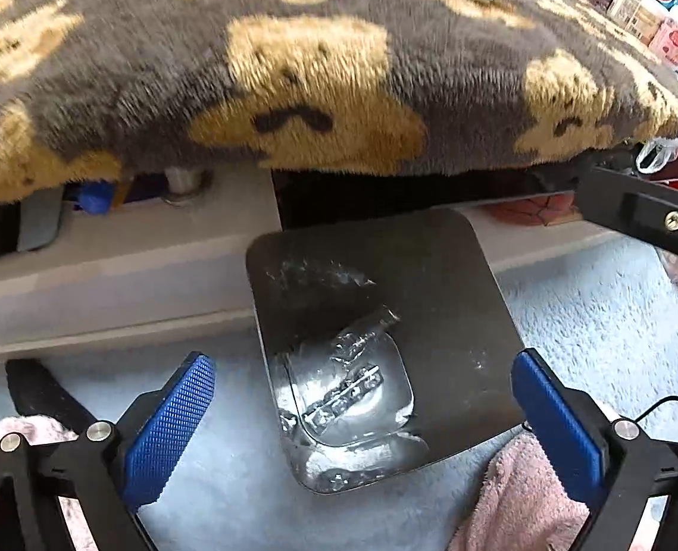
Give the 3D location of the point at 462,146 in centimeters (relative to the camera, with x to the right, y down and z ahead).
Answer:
(7.6, -8.0, 20.9)

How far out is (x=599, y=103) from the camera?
0.19m

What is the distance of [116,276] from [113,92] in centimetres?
20.7

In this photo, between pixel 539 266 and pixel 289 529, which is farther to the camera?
pixel 539 266

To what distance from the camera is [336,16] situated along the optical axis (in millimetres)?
153

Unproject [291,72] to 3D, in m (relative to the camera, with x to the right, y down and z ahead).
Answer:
(-0.022, -0.087, 0.141)

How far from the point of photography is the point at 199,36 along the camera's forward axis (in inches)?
5.27

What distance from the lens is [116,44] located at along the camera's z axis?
12.8 cm

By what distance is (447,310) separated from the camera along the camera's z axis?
271 mm

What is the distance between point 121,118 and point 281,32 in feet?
0.27

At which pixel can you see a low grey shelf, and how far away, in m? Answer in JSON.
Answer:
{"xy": [96, 278], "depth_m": 0.278}

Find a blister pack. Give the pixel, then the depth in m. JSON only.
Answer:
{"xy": [346, 391], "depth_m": 0.235}

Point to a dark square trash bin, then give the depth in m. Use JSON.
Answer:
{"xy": [447, 296], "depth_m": 0.276}

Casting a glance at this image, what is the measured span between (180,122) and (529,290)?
581mm

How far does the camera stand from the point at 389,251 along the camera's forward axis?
0.946 ft

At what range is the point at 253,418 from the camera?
1.394 feet

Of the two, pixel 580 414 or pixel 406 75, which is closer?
pixel 580 414

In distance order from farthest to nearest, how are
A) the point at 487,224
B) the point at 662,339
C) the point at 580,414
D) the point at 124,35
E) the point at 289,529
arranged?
the point at 662,339
the point at 487,224
the point at 289,529
the point at 124,35
the point at 580,414

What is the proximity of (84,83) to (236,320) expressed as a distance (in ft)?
1.16

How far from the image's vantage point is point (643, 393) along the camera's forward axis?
19.45 inches
